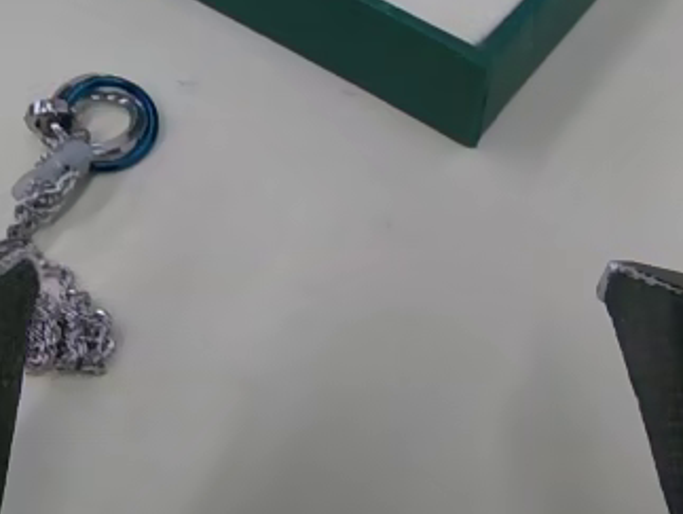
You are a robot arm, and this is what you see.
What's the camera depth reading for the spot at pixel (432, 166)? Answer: 158 millimeters
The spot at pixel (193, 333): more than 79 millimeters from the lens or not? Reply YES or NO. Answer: YES
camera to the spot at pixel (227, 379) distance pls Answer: 135 millimeters
